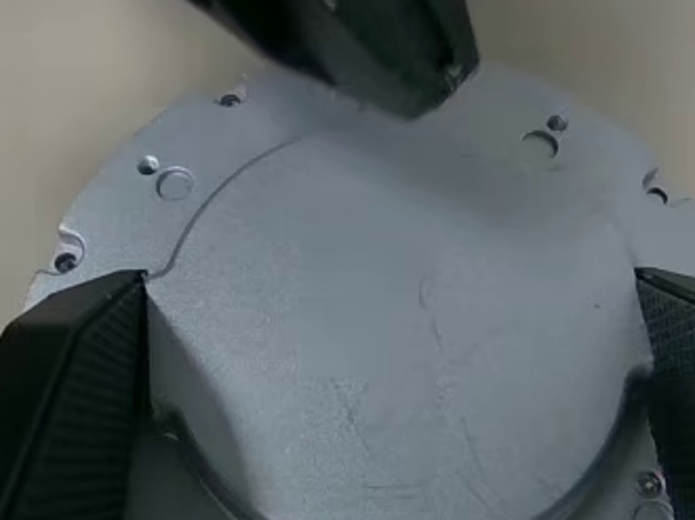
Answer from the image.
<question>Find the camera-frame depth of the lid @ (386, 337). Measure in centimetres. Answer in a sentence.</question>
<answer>I'd say 9.4cm.</answer>
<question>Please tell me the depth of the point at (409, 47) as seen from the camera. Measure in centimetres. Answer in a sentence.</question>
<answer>I'd say 7.3cm.</answer>
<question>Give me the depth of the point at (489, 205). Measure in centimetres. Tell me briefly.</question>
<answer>10.0cm or so.</answer>
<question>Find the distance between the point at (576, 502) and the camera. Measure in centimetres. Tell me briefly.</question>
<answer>Roughly 8.9cm.</answer>
